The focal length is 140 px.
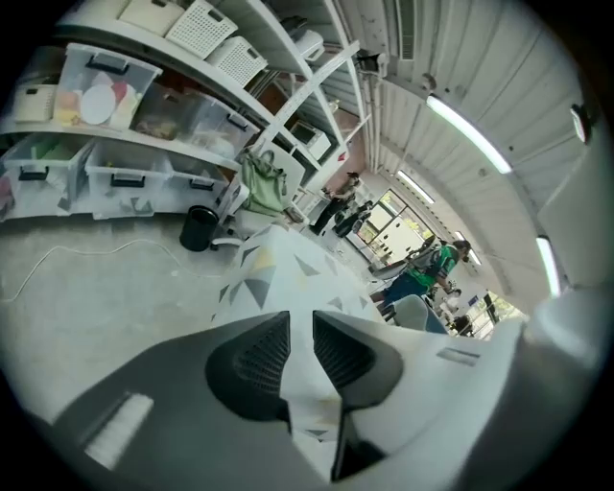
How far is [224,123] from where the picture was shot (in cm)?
63.0

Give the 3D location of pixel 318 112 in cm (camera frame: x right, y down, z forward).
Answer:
(14.5, -129.9, 112.0)

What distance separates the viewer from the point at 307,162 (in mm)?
1750

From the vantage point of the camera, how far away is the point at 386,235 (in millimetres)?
4810

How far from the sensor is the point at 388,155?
11.239 ft

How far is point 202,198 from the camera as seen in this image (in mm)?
927

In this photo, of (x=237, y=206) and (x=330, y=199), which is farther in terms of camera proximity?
(x=330, y=199)

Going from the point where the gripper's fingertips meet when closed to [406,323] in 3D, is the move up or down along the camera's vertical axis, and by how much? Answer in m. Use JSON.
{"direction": "down", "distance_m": 0.592}

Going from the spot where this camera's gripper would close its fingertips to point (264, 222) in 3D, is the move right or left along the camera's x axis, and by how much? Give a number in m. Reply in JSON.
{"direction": "left", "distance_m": 0.281}

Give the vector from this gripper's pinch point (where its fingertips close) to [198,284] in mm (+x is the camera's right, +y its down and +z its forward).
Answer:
(-669, 194, 658)

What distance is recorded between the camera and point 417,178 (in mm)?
3103

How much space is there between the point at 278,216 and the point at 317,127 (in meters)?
1.37

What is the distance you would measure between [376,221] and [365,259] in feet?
4.84

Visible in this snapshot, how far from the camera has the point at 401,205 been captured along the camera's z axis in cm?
441.6

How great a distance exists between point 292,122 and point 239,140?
112.8 cm

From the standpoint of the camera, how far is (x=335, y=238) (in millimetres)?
4183

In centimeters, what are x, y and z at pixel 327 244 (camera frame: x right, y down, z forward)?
(52.9, -1.7, 322.9)

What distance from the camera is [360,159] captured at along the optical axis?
3.83 meters

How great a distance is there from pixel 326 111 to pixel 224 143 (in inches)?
37.12

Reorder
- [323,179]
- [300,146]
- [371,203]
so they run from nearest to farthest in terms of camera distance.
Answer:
1. [300,146]
2. [323,179]
3. [371,203]

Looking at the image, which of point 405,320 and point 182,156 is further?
point 405,320

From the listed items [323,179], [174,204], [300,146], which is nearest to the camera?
[174,204]

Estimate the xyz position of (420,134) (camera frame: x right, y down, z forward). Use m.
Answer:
(2.119, -2.009, 1.814)

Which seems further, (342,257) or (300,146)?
(342,257)

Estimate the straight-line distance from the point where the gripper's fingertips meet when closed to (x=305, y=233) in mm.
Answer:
2666

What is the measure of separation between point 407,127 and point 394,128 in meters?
0.39

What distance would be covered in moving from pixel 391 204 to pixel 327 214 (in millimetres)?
3130
